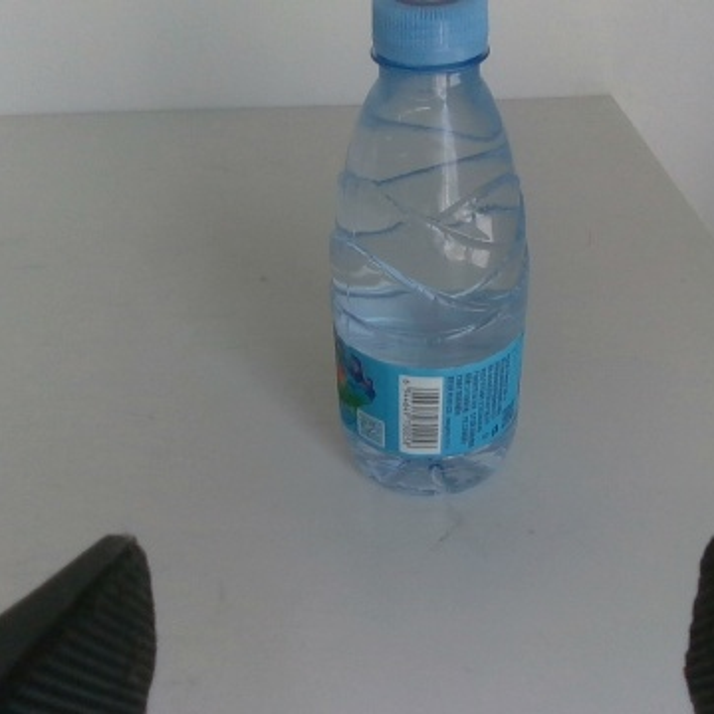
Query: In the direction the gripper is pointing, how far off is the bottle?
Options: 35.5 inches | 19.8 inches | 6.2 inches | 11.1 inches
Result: 6.2 inches
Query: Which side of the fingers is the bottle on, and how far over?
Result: Right 0.3 inches
